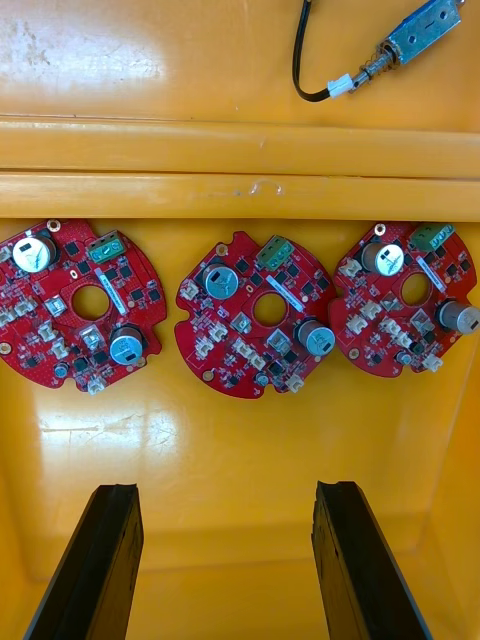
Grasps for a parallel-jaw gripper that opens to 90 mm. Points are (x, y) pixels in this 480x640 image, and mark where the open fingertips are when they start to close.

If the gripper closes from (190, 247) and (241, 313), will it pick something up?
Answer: Yes

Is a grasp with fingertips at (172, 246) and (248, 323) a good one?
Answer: Yes

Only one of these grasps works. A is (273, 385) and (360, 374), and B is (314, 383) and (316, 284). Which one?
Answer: B

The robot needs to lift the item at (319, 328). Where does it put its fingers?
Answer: [[290, 361], [337, 310]]

